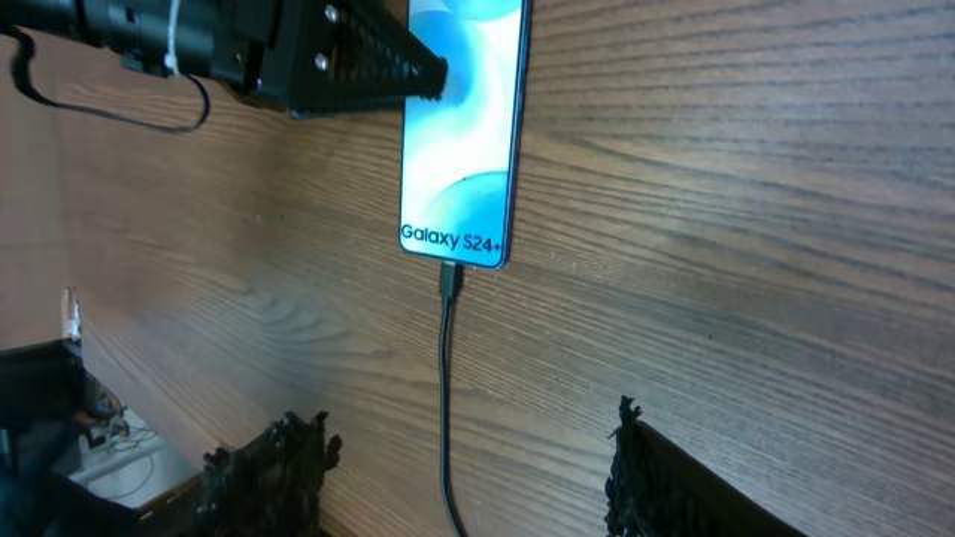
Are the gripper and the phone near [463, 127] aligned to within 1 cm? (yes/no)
no
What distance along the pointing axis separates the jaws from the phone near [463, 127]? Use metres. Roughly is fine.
0.22
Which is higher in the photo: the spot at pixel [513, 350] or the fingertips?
the spot at pixel [513, 350]
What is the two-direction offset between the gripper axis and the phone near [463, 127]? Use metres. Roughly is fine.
0.01 left, 0.03 up
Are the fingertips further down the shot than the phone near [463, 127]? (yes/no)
yes
